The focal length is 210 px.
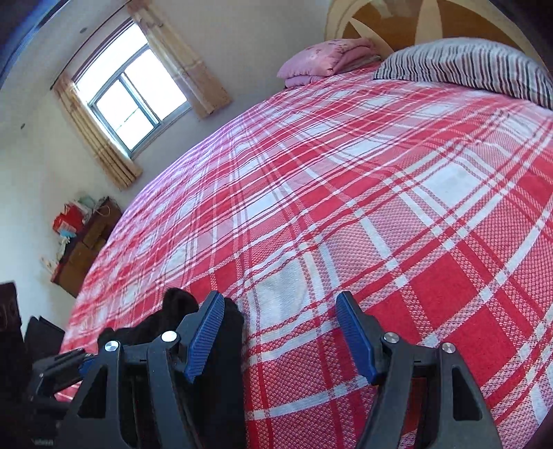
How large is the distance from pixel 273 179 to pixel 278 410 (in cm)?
27.3

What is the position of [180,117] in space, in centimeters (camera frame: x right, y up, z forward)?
(-100.2, 118.6, 172.2)

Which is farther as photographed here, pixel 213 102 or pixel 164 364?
pixel 213 102

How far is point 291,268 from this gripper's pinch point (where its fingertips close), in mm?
46

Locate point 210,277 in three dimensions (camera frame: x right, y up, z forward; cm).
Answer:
(-7.7, -4.6, 22.6)

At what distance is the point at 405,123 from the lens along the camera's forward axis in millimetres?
223

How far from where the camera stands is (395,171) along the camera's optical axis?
174 mm

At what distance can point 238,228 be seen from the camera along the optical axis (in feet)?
0.85

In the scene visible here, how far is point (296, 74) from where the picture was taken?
0.80m

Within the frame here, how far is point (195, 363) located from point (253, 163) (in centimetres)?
36.3

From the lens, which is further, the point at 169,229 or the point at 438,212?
the point at 169,229

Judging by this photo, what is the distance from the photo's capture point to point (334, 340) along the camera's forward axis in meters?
0.12

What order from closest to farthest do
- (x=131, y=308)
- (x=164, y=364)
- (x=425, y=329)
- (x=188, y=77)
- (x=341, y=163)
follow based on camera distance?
(x=164, y=364)
(x=425, y=329)
(x=341, y=163)
(x=131, y=308)
(x=188, y=77)

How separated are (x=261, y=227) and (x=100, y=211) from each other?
2.53m

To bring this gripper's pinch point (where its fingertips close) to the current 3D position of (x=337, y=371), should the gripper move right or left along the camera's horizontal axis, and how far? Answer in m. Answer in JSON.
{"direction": "right", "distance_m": 0.033}

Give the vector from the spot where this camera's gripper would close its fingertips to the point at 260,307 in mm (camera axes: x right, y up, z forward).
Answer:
(-18, -23, 40)

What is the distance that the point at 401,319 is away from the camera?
9.9 centimetres

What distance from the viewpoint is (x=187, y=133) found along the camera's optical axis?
1.83 meters

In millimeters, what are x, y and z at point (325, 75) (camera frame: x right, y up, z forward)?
(188, 672, 693)

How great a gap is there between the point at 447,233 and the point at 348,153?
0.17 m

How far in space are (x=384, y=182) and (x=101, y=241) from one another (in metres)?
2.57

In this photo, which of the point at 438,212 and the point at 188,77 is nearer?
the point at 438,212

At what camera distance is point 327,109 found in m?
0.41

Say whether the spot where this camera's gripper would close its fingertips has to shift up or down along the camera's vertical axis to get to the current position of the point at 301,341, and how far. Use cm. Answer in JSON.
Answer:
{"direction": "down", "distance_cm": 3.4}

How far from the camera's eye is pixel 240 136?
617 mm

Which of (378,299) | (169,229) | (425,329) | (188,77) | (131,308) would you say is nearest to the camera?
(425,329)

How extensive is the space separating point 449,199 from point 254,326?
182 mm
